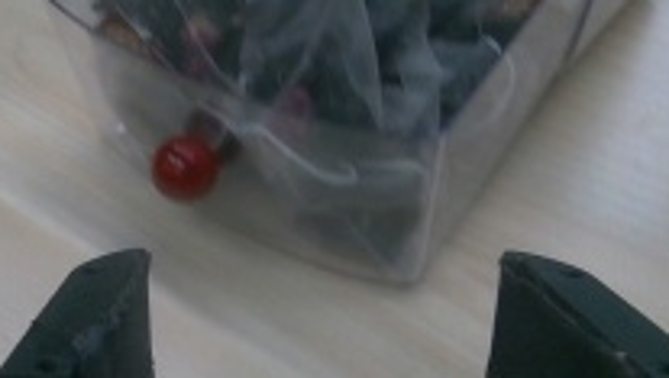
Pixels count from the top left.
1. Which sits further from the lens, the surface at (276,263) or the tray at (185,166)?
the surface at (276,263)
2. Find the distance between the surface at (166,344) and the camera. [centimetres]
approx. 17.7 centimetres
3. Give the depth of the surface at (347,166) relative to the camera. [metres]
approx. 0.170 metres
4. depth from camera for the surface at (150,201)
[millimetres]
approx. 215 millimetres
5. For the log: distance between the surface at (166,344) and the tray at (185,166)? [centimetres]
approx. 4.6 centimetres
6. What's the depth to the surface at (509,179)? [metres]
approx. 0.239 metres
